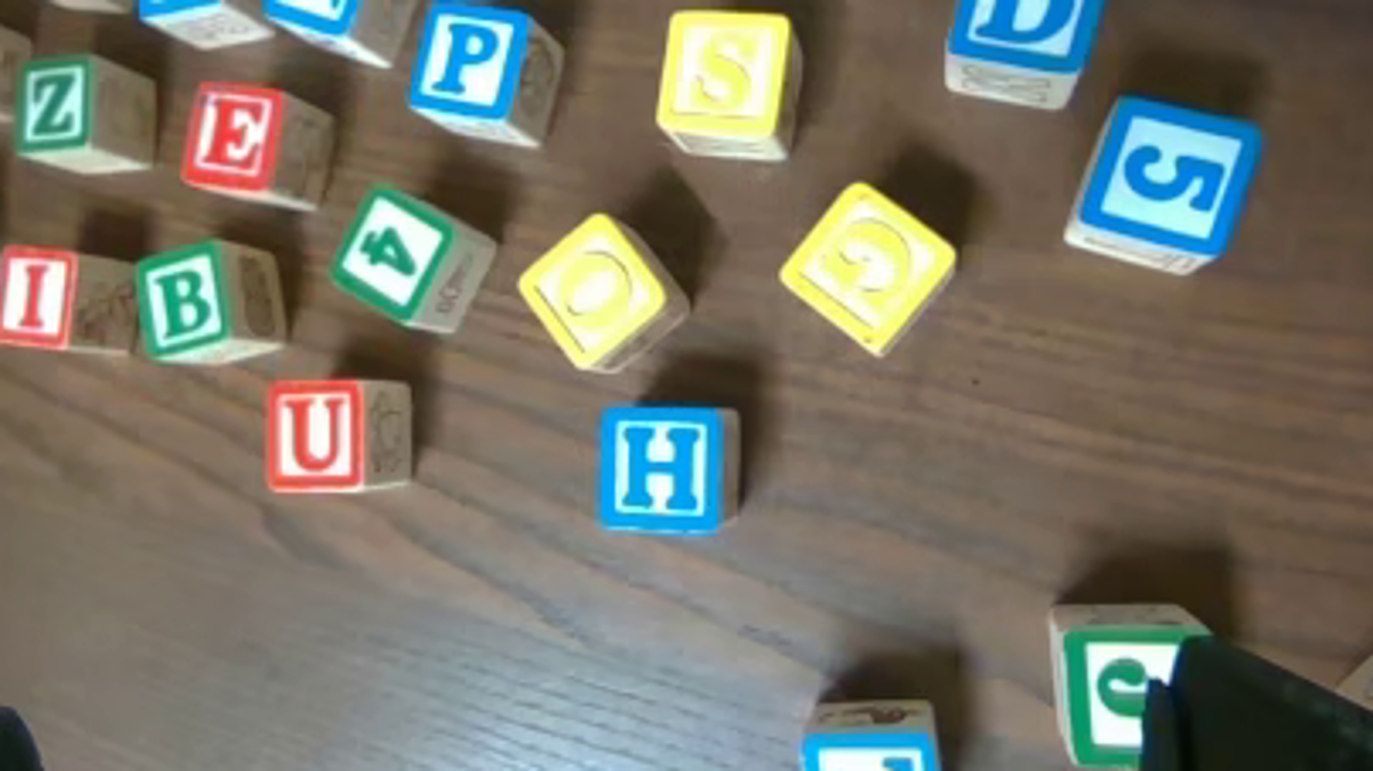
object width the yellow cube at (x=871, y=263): 3.1 centimeters
